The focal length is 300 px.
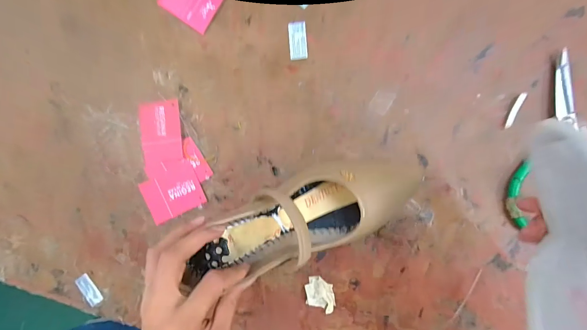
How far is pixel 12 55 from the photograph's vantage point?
39.7 centimetres

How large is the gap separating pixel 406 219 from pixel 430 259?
0.053 metres

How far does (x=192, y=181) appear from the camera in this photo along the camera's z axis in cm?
37.2

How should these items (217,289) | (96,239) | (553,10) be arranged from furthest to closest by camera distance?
(96,239), (553,10), (217,289)

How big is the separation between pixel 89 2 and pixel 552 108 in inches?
22.28

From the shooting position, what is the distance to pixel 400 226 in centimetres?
34.5

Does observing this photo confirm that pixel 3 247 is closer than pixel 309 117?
No

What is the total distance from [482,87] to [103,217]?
47.8cm

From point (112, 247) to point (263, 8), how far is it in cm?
35.2

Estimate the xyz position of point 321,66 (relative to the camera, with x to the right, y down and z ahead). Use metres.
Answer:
(0.032, -0.115, 0.356)

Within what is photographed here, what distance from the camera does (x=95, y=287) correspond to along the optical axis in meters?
0.394

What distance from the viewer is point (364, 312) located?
1.156 ft

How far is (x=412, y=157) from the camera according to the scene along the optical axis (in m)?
0.343

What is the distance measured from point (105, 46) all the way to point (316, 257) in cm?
37.2

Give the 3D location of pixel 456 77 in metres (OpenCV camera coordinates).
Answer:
(0.181, -0.098, 0.337)

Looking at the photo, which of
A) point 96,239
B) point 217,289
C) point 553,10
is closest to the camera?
point 217,289

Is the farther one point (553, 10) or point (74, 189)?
point (74, 189)

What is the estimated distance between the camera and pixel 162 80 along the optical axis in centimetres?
37.7

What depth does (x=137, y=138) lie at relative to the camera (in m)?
0.380

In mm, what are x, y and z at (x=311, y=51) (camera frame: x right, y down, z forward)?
(22, -134, 356)

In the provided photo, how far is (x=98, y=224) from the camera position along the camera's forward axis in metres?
0.391

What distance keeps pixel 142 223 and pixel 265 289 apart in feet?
0.573

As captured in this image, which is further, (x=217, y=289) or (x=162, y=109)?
(x=162, y=109)
